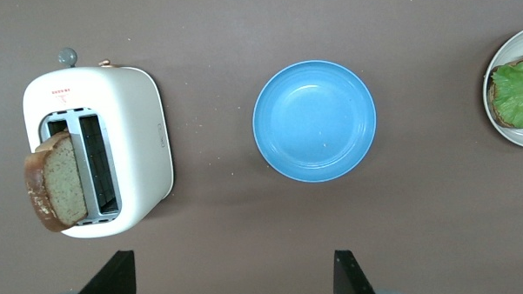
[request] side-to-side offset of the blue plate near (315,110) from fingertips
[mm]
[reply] Close to 106 mm right.
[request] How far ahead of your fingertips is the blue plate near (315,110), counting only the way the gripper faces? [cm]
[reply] 40.2 cm forward.
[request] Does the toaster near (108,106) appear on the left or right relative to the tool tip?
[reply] Looks like left.
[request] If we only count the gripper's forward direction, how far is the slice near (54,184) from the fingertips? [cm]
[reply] Around 21.3 cm to go.
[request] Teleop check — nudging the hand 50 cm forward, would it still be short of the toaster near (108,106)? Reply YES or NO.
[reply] NO.
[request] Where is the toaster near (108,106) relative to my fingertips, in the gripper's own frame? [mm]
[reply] The gripper should go 174 mm left, 69 mm up and 258 mm forward.
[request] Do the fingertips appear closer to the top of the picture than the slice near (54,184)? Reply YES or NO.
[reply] NO.
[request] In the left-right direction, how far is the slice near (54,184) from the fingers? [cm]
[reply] 21.9 cm left.
